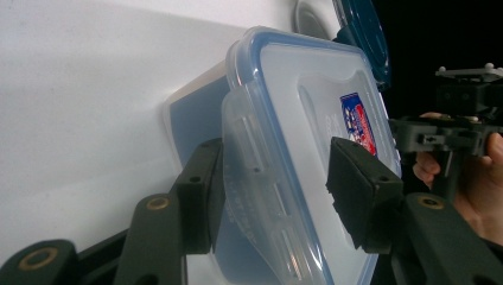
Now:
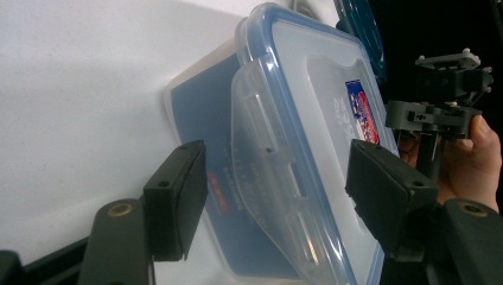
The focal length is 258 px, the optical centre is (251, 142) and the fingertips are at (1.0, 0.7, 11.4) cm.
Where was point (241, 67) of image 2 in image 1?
[231, 90]
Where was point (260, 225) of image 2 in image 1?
[249, 238]
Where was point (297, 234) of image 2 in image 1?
[281, 251]
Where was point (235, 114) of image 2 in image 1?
[225, 134]
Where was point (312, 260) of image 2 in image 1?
[296, 275]
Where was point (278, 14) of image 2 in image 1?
[268, 38]
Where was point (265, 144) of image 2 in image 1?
[251, 164]
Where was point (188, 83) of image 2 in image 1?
[185, 99]
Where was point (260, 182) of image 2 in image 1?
[249, 198]
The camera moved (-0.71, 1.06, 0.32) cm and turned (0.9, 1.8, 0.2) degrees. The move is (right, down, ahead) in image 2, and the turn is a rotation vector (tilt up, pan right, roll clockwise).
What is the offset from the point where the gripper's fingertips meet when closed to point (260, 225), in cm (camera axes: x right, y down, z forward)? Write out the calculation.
Match in image 1: (249, 238)
Lens distortion: small
Corrected for the turn = (249, 238) rotated by (-0.9, -1.8, -0.2) degrees = (241, 243)
Shift in x = 241 - 260 = -19 px
Pixels from centre = 241 - 251 = -10 px
Depth = (focal length × move right - pixels from centre × move ahead) / shift = (258 × (-0.71) - (-10) × 0.32) / (-19) = (-183.18 - (-3.2)) / (-19) = -179.98 / (-19) = 9.5 cm
Right of the camera = (x - centre x) × depth / focal length = (260 - 251) × 9.5 / 258 = 0.3 cm
Down from the camera = (y - centre y) × depth / focal length = (225 - 142) × 9.5 / 258 = 3.1 cm
Offset = (right, down, depth) - fingertips = (0.3, 3.1, 9.5) - (1.0, 0.7, 11.4) = (-0.7, 2.4, -1.9) cm
Between the fingers? maybe
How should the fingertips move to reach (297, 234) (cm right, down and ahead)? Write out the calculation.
Match in image 1: (281, 251)
Lens distortion: small
Corrected for the turn = (281, 251) rotated by (-0.9, -1.8, -0.2) degrees = (273, 255)
Shift in x = 273 - 297 = -24 px
Pixels from centre = 273 - 251 = 22 px
Depth = (focal length × move right - pixels from centre × move ahead) / shift = (258 × (-0.71) - 22 × 0.32) / (-24) = (-183.18 - 7.04) / (-24) = -190.22 / (-24) = 7.9 cm
Right of the camera = (x - centre x) × depth / focal length = (297 - 251) × 7.9 / 258 = 1.4 cm
Down from the camera = (y - centre y) × depth / focal length = (234 - 142) × 7.9 / 258 = 2.8 cm
Offset = (right, down, depth) - fingertips = (1.4, 2.8, 7.9) - (1.0, 0.7, 11.4) = (0.4, 2.1, -3.5) cm
Between the fingers? maybe
